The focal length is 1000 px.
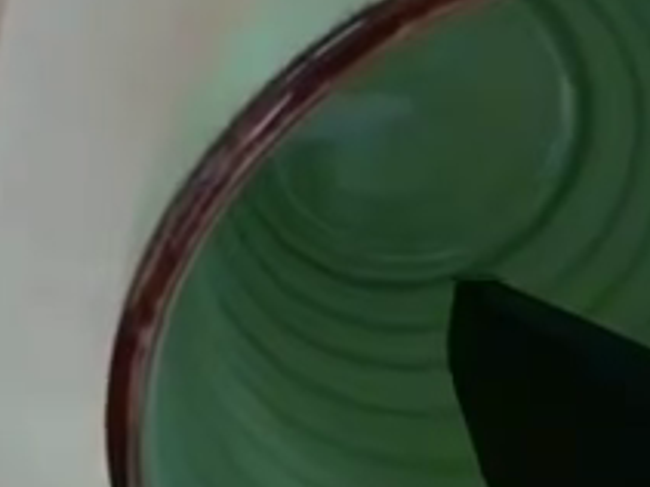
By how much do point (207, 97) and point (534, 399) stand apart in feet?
0.319

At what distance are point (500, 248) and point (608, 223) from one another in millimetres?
19

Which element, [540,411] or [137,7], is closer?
[540,411]

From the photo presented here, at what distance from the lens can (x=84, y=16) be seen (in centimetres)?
16.9

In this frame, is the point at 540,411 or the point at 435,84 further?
the point at 435,84

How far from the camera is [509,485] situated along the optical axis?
4.05 inches

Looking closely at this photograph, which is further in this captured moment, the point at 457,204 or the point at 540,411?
the point at 457,204

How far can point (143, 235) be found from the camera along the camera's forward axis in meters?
0.186

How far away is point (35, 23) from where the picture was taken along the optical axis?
168 mm

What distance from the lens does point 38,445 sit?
0.200 meters

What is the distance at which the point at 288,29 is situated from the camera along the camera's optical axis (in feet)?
0.569

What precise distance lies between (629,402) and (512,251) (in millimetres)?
102

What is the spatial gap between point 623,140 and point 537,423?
0.280 feet

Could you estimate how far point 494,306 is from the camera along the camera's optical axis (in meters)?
0.105

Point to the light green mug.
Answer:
(546, 300)

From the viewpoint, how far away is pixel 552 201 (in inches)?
7.17

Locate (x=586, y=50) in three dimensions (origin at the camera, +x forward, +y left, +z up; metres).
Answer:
(0.171, -0.040, 0.031)

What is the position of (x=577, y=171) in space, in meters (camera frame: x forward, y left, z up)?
(0.179, -0.040, 0.013)
